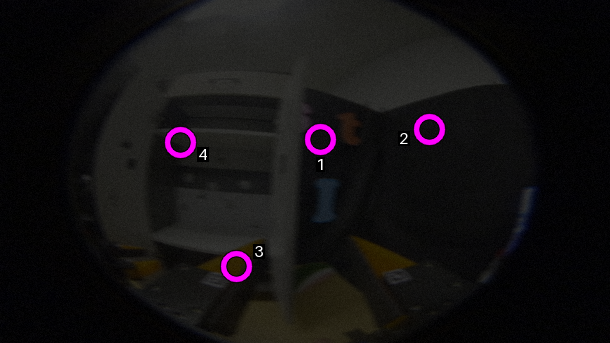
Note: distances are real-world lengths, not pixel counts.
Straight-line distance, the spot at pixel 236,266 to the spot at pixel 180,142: 69.8 centimeters.
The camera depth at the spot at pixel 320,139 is 94.3 centimeters.
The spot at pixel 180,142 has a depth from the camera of 51.3 centimeters.
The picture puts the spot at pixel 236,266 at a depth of 8.6 centimeters.
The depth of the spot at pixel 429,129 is 70.5 centimeters.
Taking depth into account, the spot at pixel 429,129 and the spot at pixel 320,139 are 72.8 centimeters apart.
